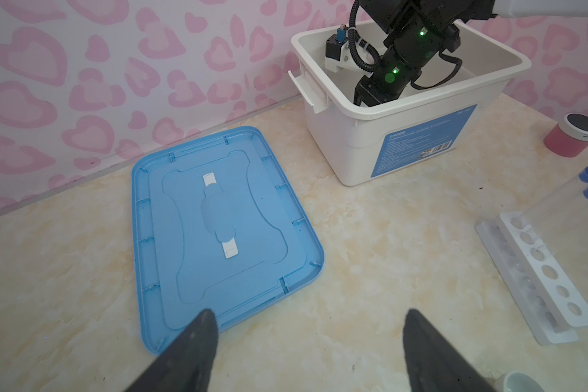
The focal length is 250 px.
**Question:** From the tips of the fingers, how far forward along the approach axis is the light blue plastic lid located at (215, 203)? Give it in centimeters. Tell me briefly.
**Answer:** About 30.4 cm, forward only.

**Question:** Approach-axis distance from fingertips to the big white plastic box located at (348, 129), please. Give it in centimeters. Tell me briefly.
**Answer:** Around 27.9 cm to go.

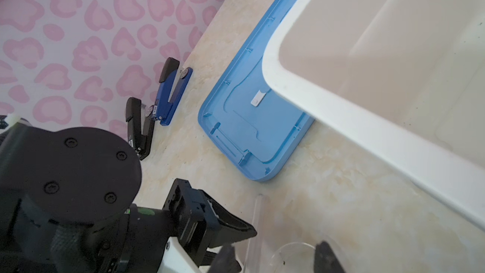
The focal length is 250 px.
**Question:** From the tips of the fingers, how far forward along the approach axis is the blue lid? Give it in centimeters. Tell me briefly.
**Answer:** About 28.5 cm, forward only.

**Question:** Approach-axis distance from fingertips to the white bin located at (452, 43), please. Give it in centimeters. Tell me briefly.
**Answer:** Around 20.0 cm to go.

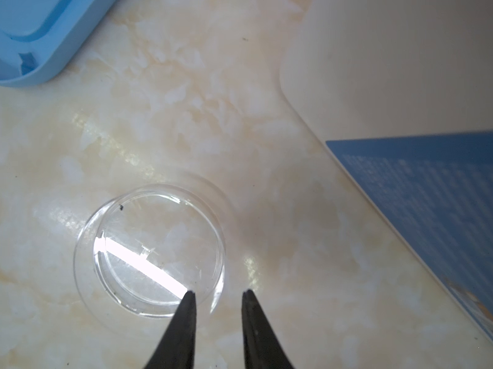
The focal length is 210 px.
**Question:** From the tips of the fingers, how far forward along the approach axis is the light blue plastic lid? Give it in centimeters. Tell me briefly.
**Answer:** About 8.2 cm, forward only.

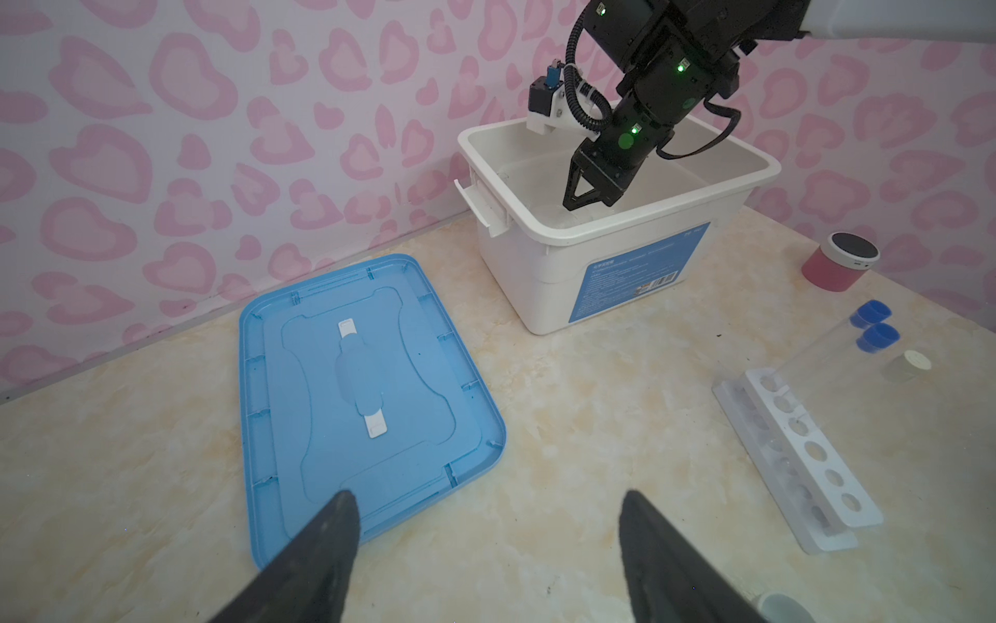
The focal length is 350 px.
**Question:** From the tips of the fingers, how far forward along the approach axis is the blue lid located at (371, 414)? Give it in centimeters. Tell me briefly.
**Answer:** About 23.4 cm, forward only.

